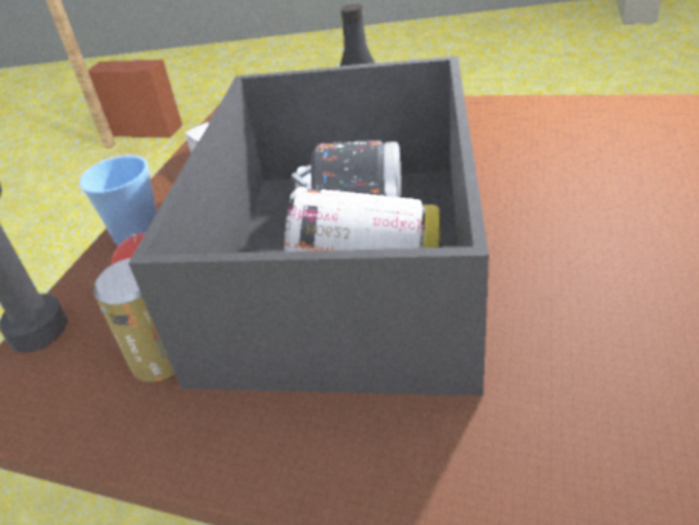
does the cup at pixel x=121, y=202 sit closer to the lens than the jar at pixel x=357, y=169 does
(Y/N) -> N
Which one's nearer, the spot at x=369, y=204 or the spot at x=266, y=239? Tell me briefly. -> the spot at x=369, y=204
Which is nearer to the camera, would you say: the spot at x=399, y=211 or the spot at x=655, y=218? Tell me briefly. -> Looks like the spot at x=399, y=211.
